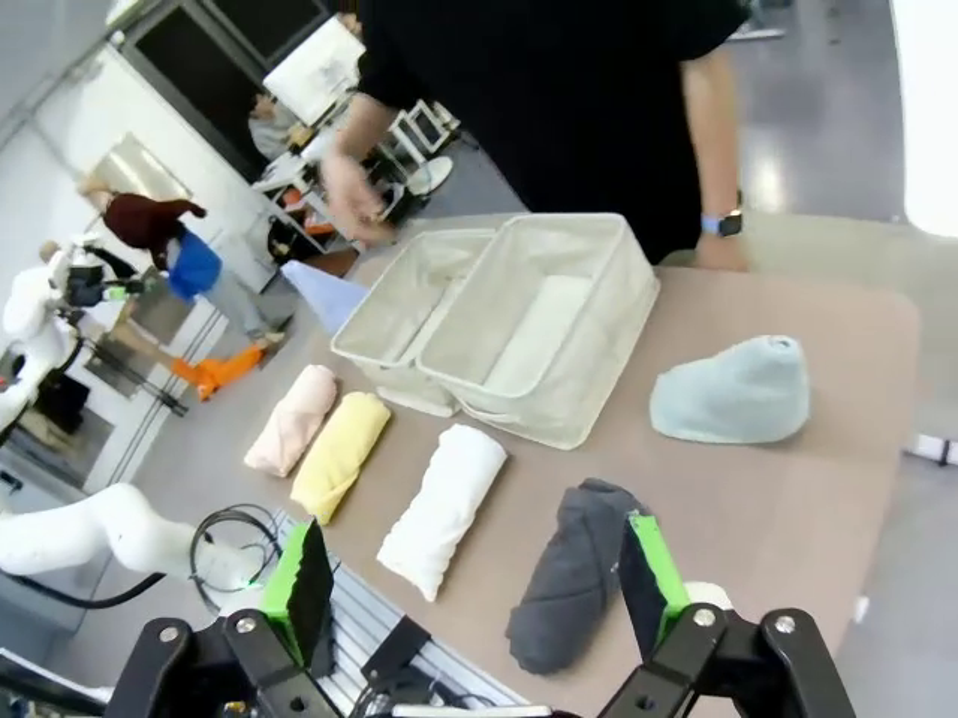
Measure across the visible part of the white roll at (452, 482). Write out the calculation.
Physical span: about 20.7 cm
Edges: (405, 578), (479, 430)
Span in the image = sqrt((479 - 405)^2 + (578 - 430)^2) = 165 px
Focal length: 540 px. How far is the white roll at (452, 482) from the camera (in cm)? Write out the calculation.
Distance = focal length * physical span / span in the image = 540 * 20.7 / 165 = 67.7 cm
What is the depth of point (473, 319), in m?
0.792
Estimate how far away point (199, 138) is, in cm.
362.6
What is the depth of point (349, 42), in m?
2.957
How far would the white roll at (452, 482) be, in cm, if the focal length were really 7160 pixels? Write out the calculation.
Distance = focal length * physical span / span in the image = 7160 * 20.7 / 165 = 898.3 cm
